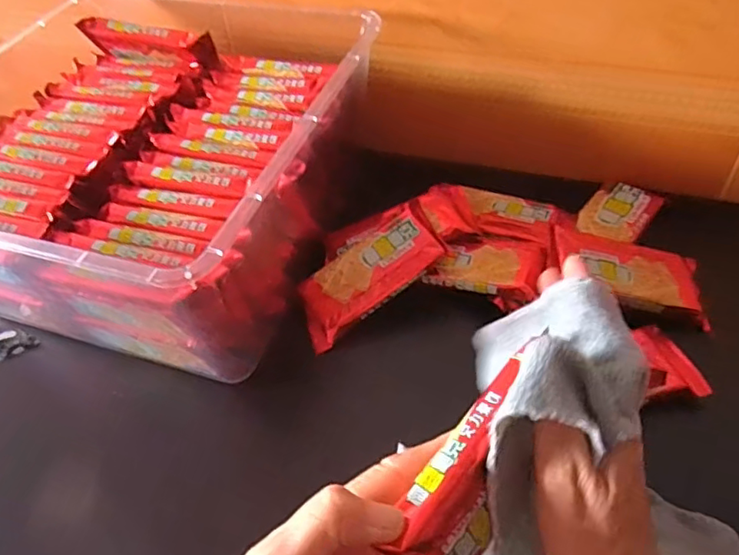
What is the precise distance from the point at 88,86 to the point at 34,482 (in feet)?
1.045

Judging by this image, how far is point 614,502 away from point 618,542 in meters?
0.015

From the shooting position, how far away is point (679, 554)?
0.996 ft

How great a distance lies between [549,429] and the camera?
243 millimetres

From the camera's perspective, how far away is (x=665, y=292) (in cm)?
39.9

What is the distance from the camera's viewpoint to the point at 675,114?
1.490 feet

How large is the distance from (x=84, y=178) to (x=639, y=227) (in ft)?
1.362

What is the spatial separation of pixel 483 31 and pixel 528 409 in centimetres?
34.0

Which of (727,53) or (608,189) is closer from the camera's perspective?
(727,53)

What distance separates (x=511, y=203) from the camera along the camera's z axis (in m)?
0.475

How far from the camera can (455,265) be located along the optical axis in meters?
0.434

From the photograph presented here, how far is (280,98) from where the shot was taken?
1.494 feet

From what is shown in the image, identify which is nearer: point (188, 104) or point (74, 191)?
point (74, 191)

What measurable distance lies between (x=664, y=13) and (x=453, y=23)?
5.95 inches

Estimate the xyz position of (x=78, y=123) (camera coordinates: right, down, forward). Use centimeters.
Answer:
(-22.6, -12.0, 44.9)

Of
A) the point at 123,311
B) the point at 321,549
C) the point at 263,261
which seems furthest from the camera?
the point at 263,261

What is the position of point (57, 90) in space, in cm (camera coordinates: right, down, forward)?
(-26.6, -16.0, 49.3)

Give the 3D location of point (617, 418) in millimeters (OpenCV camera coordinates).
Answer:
(100, 57, 232)

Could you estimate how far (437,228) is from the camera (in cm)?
44.1

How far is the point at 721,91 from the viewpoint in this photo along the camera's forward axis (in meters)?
0.429

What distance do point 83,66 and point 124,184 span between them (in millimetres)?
196

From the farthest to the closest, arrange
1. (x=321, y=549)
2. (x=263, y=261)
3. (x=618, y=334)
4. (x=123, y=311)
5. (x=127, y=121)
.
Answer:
(x=127, y=121) > (x=263, y=261) > (x=123, y=311) > (x=618, y=334) > (x=321, y=549)

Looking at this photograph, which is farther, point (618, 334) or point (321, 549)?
point (618, 334)
